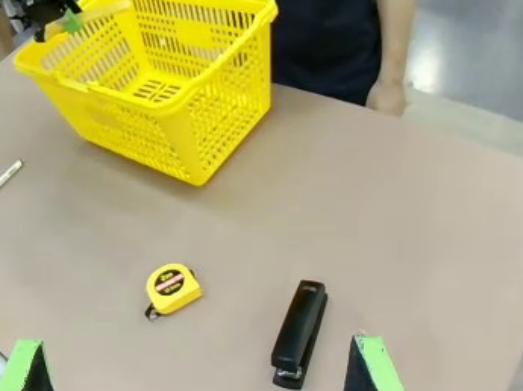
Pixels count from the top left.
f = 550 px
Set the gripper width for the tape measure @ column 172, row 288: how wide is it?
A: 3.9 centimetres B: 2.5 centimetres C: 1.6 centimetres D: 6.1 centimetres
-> D
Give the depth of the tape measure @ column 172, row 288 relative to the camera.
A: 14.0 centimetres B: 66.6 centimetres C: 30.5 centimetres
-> B
